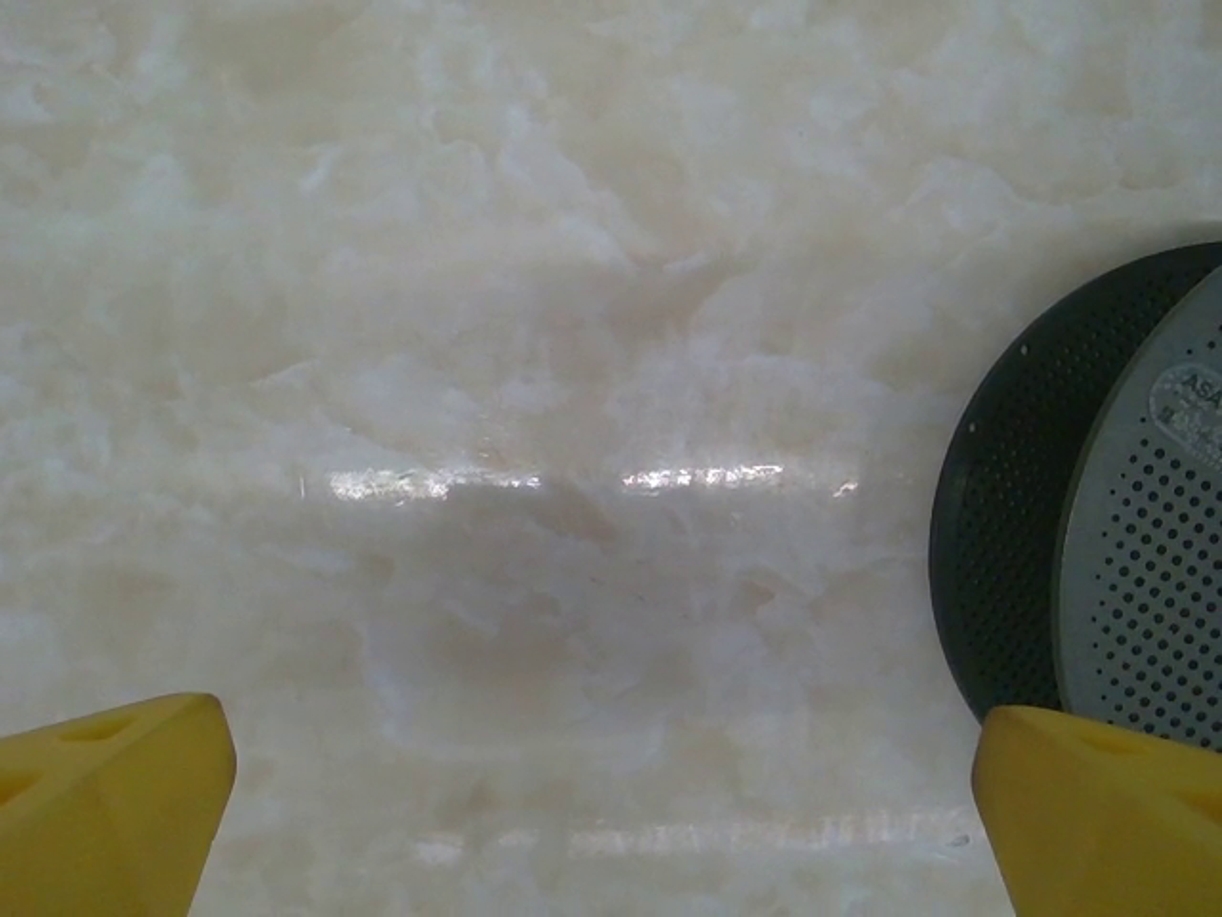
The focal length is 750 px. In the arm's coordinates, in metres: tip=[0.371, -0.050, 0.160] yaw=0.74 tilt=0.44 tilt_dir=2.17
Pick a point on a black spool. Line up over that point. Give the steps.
Black spool: pixel (993, 554)
Going straight down, the gripper lands at: (573, 563)
Gap right in the image: about 0.137 m
Gap up in the image: about 0.003 m
Image right, in the arm's axes = (cos(yaw), sin(yaw)) = (cos(0.74), sin(0.74)) = (0.738, 0.674)
Image up, in the arm's axes = (-sin(yaw), cos(yaw)) = (-0.674, 0.738)
Move = gap right * image right + gap up * image up = 0.137 * (0.738, 0.674) + 0.003 * (-0.674, 0.738) = (0.099, 0.095) m
New position = tip + move = (0.371, -0.050) + (0.099, 0.095) = (0.470, 0.045) m
Distance to move = sqrt(0.099^2 + 0.095^2) = 0.137 m
Lined up before moving (within 0.02 m)? 0.137 >= 0.02, so no
